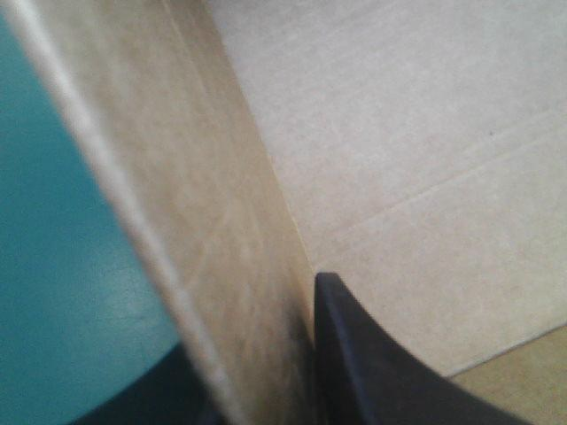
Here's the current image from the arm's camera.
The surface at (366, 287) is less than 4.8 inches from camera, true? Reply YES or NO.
NO

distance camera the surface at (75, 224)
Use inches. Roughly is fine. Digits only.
9

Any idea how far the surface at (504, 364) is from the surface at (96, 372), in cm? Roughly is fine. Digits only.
21

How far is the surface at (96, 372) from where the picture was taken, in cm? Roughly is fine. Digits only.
24

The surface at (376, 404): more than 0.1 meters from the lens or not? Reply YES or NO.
NO

